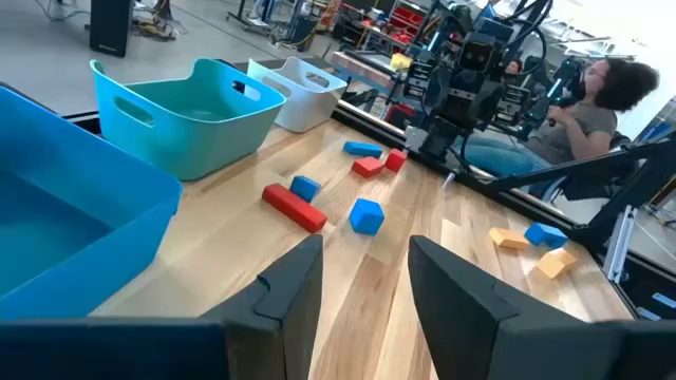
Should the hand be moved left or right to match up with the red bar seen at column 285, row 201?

left

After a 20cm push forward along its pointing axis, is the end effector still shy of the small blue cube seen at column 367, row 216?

yes

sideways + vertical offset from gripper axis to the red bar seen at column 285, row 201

7.1cm left / 8.1cm down

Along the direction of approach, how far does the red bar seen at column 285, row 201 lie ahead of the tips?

25.5cm

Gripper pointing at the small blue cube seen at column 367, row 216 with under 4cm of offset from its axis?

no

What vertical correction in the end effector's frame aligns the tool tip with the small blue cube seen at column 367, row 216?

10.6cm down

